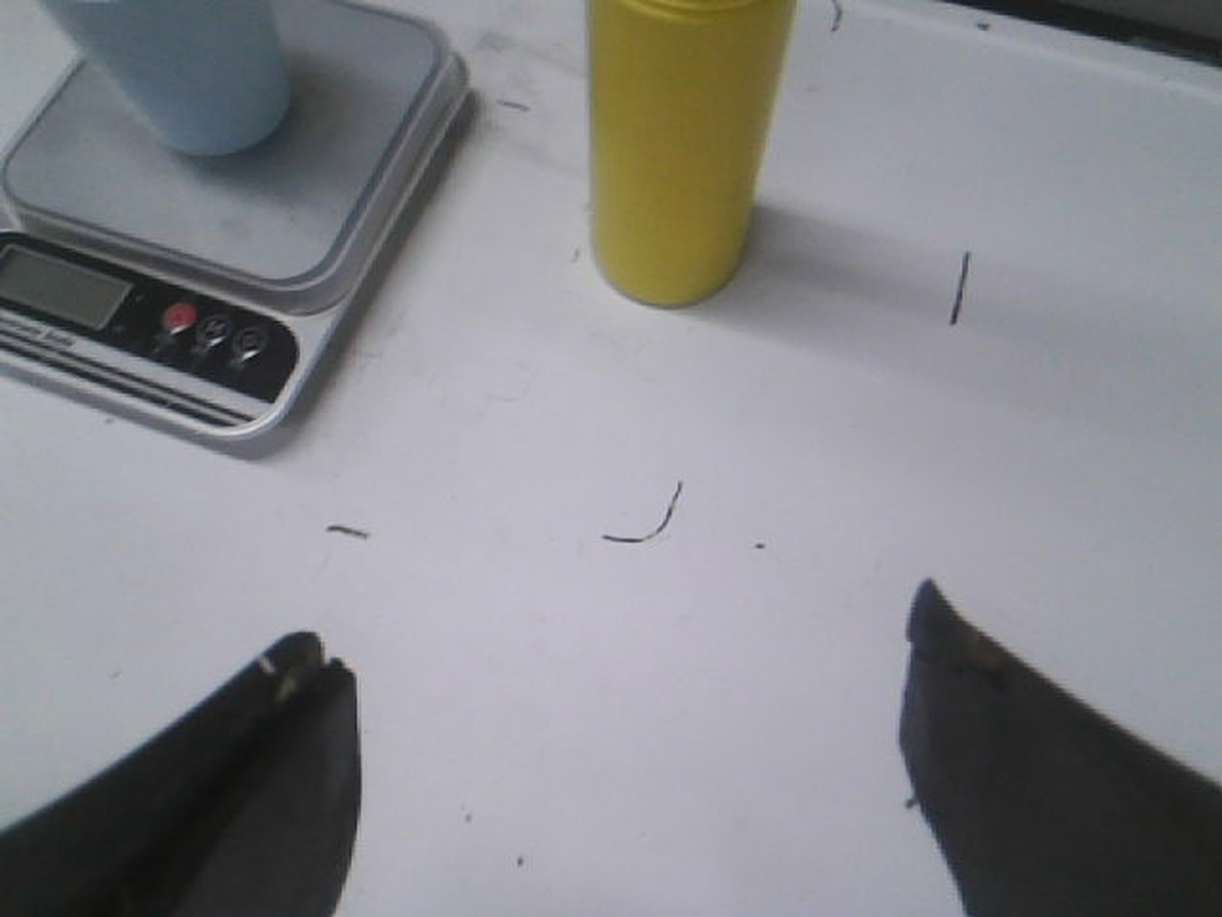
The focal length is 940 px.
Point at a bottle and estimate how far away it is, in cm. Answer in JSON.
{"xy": [684, 71], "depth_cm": 27.1}
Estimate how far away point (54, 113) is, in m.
0.37
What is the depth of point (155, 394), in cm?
33.9
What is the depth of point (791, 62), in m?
0.45
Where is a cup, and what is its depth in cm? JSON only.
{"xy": [197, 65], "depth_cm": 31.2}
